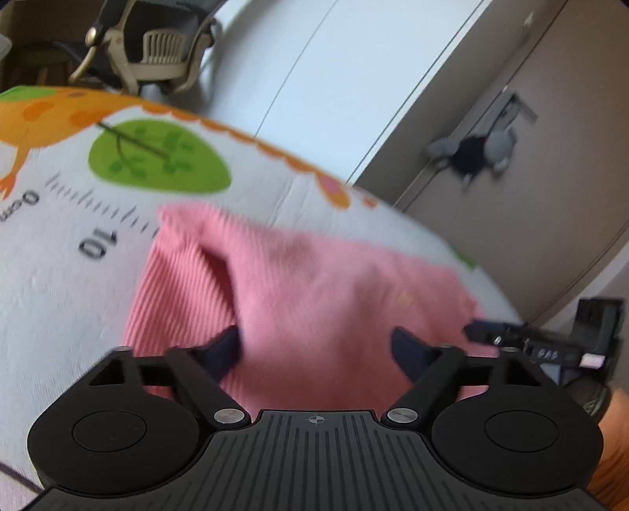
* **deeper of pixel (x=468, y=240) and pixel (x=288, y=78):** Pixel (x=468, y=240)
* **estimated depth of pixel (x=204, y=86):** 40.0 inches
* **pixel (x=333, y=75) depth (from camera):** 28.3 inches
